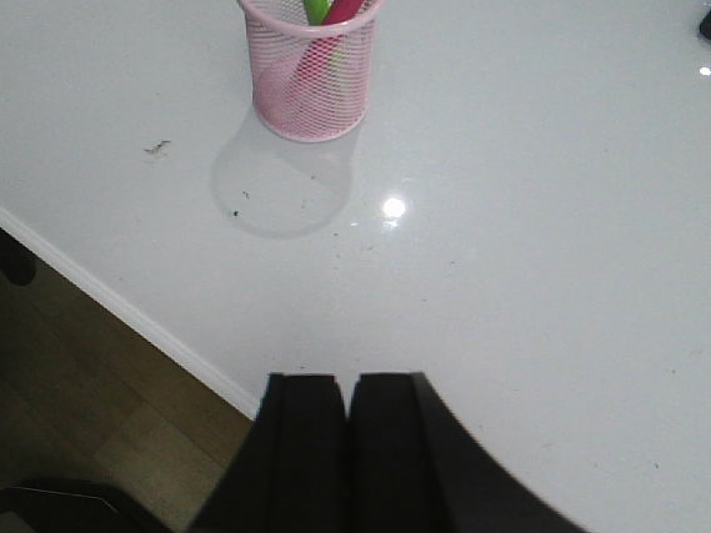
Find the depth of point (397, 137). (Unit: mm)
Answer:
The camera is 428 mm from point (397, 137).
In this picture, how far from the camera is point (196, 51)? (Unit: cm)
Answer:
Around 45 cm.
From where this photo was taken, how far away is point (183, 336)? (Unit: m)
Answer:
Estimated at 0.35 m.
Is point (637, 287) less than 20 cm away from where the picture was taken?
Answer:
No
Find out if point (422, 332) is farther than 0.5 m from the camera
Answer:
No
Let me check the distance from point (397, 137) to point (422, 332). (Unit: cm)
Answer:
About 14 cm apart.
